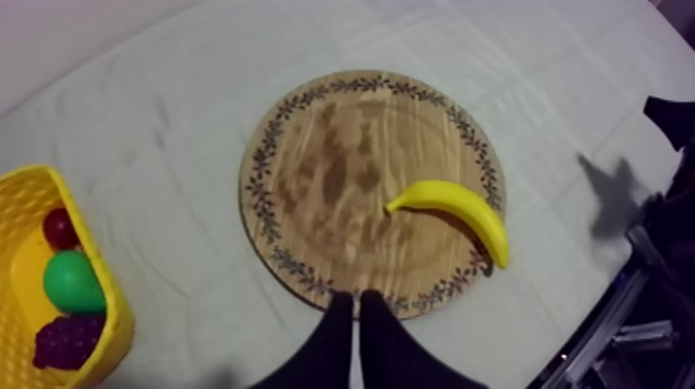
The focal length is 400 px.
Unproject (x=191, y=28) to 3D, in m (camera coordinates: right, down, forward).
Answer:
(-0.220, -0.240, 0.499)

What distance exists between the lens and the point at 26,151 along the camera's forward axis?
0.425 meters

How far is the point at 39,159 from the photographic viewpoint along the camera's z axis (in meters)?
0.423

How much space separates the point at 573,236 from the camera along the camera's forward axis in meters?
0.432

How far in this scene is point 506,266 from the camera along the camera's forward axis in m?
0.397

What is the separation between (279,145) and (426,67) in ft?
0.735

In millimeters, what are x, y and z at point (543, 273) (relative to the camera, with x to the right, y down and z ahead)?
(224, 86, 413)

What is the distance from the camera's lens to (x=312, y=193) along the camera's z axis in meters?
0.419

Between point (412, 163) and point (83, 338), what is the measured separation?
1.300 feet

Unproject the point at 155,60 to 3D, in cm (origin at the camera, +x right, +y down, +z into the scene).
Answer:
(-26.3, -18.9, 48.1)

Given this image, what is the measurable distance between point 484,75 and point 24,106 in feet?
2.204

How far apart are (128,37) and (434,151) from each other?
0.459m

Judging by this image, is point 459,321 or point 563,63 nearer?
point 459,321

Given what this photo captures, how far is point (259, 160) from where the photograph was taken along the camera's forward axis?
1.381 feet

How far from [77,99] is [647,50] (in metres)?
1.000

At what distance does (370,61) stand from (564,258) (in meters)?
0.346

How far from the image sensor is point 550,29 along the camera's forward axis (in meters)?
0.562

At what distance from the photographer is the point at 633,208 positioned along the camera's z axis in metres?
0.453

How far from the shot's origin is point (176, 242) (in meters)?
0.405
